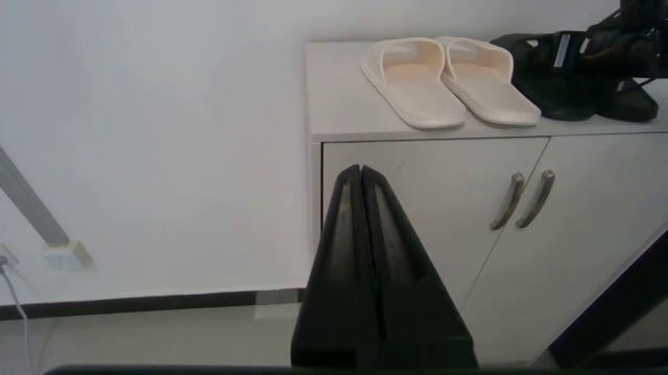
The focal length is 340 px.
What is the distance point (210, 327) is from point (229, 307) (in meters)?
0.061

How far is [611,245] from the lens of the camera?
43.7cm

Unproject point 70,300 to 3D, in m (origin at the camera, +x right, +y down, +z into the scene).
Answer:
(-0.601, 0.254, 0.769)

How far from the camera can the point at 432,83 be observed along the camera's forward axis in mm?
321

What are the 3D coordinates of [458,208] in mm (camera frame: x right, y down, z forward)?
(135, 20, 365)

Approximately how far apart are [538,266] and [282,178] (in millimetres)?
418

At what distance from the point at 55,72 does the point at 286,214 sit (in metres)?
0.411

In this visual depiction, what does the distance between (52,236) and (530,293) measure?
0.835 meters

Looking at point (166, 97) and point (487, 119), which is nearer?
point (487, 119)

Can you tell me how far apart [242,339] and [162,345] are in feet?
0.596

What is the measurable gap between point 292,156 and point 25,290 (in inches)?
26.79

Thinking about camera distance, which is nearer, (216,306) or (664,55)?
(664,55)

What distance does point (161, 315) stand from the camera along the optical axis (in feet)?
2.680

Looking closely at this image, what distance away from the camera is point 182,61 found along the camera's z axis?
0.477 metres

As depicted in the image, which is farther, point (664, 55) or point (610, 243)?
point (610, 243)

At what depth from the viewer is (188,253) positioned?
2.340 ft

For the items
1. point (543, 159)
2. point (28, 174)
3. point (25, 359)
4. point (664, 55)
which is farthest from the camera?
point (25, 359)

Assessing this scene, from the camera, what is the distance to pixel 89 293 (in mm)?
762

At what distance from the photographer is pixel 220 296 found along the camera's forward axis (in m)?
0.812

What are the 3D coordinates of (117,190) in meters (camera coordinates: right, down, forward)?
(-0.380, 0.000, 0.595)

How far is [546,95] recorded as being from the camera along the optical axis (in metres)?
0.325

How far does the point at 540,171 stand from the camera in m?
0.344

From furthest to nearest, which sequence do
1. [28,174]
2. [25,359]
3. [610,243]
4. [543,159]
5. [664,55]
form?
[25,359] → [28,174] → [610,243] → [543,159] → [664,55]
